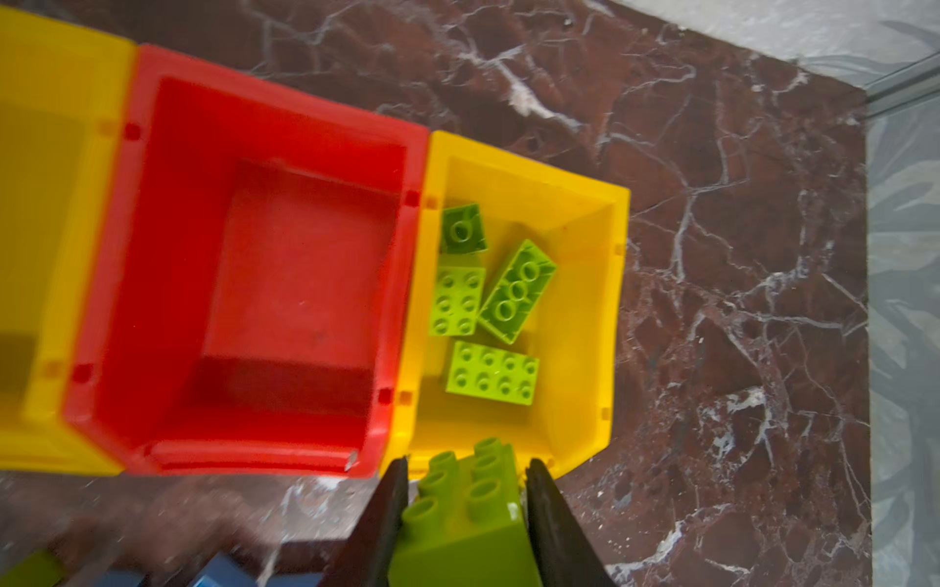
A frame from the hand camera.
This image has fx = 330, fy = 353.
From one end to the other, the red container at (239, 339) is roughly 18 cm.
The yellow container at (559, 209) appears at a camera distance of 21 cm.
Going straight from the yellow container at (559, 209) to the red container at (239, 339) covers 21 cm.
